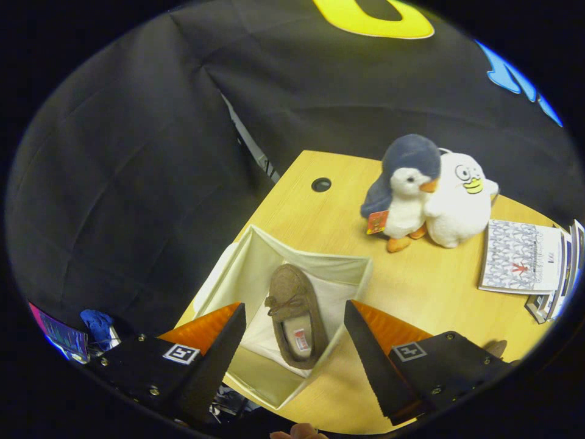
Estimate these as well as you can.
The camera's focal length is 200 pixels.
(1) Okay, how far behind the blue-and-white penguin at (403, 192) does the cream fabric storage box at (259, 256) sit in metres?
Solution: ~0.075 m
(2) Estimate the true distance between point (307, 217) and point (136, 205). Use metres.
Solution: ~0.606 m
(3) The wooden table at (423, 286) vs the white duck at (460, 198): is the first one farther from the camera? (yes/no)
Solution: Yes
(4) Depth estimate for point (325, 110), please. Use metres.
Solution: ~0.519 m
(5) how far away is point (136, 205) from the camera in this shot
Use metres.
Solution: ~0.559 m
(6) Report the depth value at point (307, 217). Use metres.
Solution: ~0.500 m
